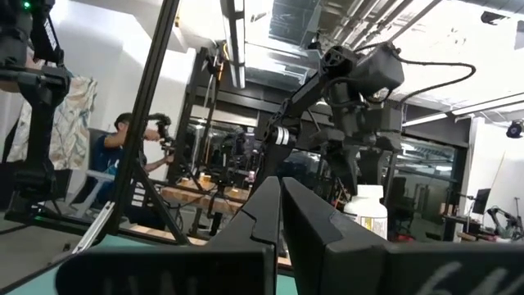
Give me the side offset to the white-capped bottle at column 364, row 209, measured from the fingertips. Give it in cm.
That's 15.7 cm to the right.
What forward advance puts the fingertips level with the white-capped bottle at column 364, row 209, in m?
0.271 m ahead.
